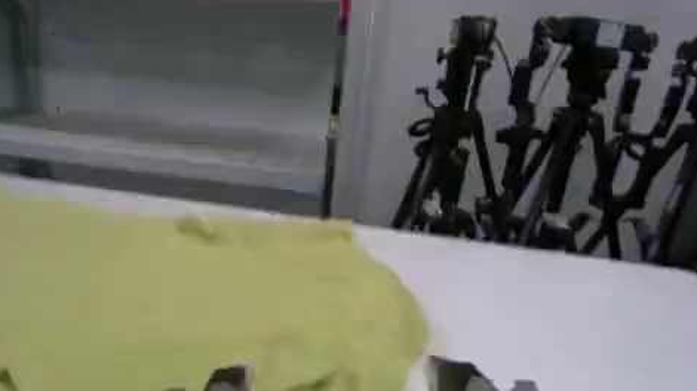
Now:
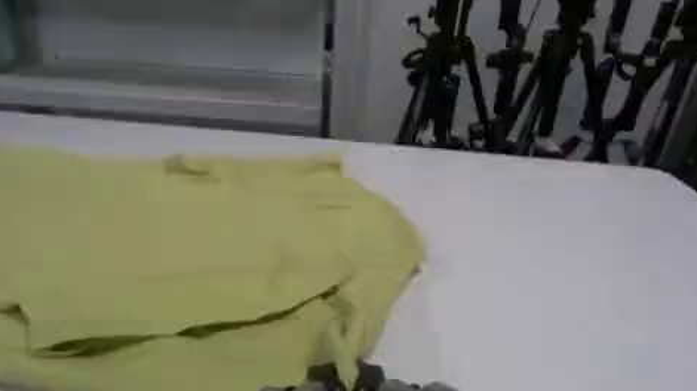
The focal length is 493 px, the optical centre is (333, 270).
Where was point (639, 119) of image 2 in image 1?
[649, 198]
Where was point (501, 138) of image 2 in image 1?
[509, 212]
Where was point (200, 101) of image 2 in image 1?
[200, 162]
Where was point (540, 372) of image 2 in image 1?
out of view
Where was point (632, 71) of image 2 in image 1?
[641, 151]
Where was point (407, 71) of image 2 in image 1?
[413, 140]
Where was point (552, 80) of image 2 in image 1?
[561, 157]
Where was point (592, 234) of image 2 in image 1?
[638, 360]
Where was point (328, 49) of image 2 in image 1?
[334, 113]
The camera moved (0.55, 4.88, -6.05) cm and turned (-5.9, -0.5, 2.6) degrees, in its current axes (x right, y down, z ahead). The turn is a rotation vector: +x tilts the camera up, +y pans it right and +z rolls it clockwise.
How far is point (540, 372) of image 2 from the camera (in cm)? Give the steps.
Match in image 1: out of view, so can't triangulate
Depth ≈ 26.0 cm
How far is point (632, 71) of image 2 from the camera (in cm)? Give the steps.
Match in image 1: (641, 151)
Lens distortion: small
Without the rotation = (641, 151) rotated by (5.9, 0.5, -2.6) degrees = (650, 80)
Shift in x = 650 − 632 = 18 px
Pixels from centre = 650 − 333 = 317 px
Depth = (focal length × move right − pixels from centre × move ahead) / shift = (493 × 0.55 − 317 × (-6.05)) / 18 = (271.15 − (-1917.85)) / 18 = 2189 / 18 = 121.6 cm
